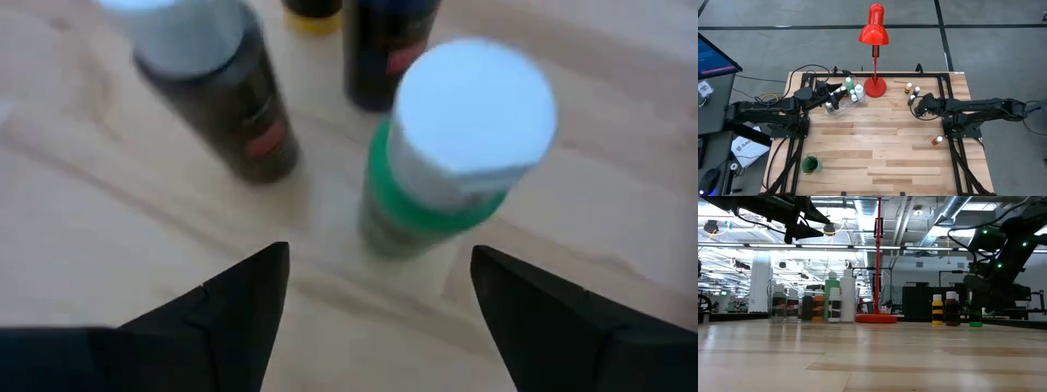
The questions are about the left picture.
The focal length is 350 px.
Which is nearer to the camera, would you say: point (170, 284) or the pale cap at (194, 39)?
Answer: the pale cap at (194, 39)
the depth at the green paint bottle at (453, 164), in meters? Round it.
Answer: 0.06 meters
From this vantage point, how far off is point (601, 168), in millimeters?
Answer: 164 millimeters
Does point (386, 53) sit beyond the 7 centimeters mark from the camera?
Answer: yes
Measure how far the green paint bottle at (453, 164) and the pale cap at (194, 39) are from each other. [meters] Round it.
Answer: 0.06 meters
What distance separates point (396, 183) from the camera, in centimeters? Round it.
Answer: 8 centimeters
